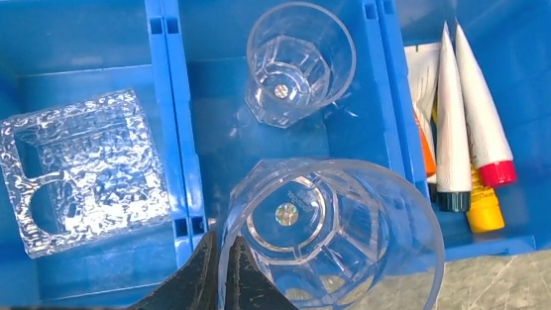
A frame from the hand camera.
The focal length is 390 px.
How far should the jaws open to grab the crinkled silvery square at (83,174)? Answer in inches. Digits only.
4.0
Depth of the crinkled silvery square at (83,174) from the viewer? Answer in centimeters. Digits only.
27.0
